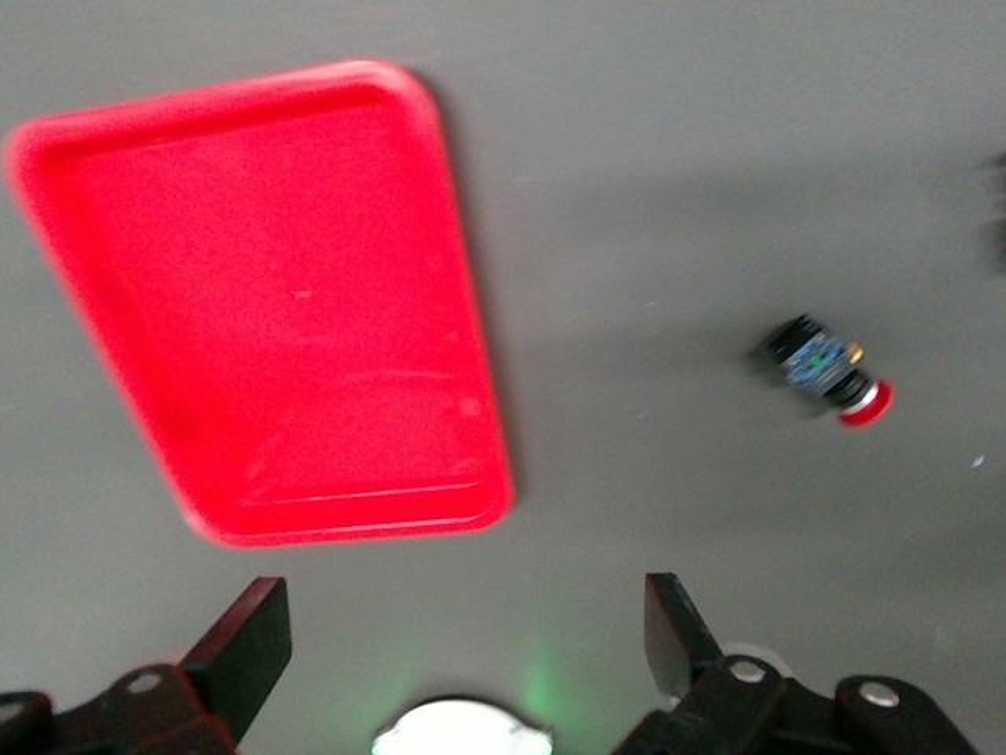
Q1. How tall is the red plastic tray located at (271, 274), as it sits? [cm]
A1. about 2.8 centimeters

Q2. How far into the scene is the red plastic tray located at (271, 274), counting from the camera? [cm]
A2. about 41.7 centimeters

